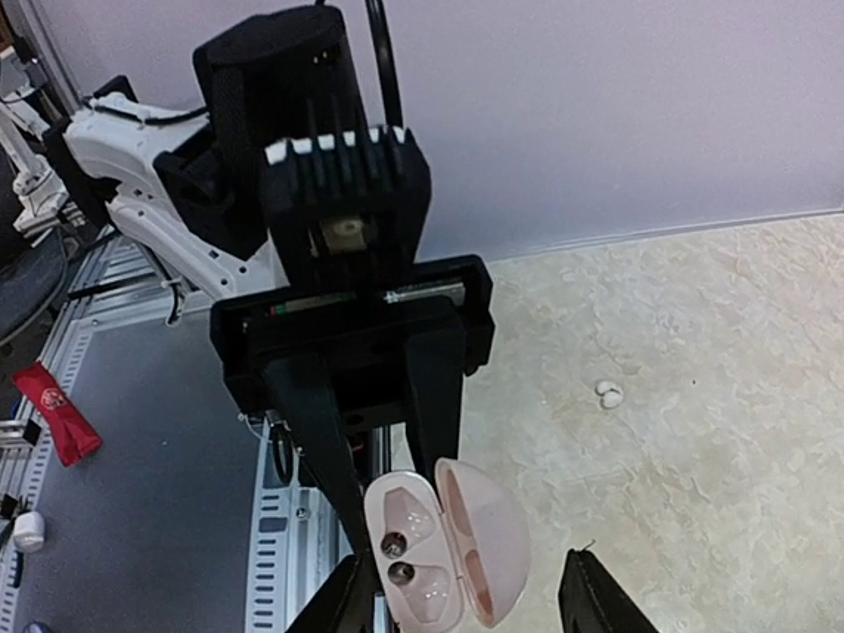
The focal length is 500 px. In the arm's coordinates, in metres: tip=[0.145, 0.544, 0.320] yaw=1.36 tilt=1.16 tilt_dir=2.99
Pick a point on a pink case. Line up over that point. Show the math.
Pink case: at (467, 549)
Where the gripper would land: (480, 595)
Gap right in the picture ≈ -0.004 m
Gap up in the picture ≈ 0.013 m
Picture right, in the arm's axes = (cos(yaw), sin(yaw)) = (cos(1.36), sin(1.36)) = (0.209, 0.978)
Picture up, in the arm's axes = (-sin(yaw), cos(yaw)) = (-0.978, 0.209)
Move = gap right × picture right + gap up × picture up = -0.004 × (0.209, 0.978) + 0.013 × (-0.978, 0.209) = (-0.014, -0.001) m
Target = tip + move = (0.145, 0.544) + (-0.014, -0.001) = (0.131, 0.543) m
Length of the move = √((-0.014)² + (-0.001)²) = 0.014 m
Lined up before the move (within 0.02 m)? 0.014 < 0.02, so yes
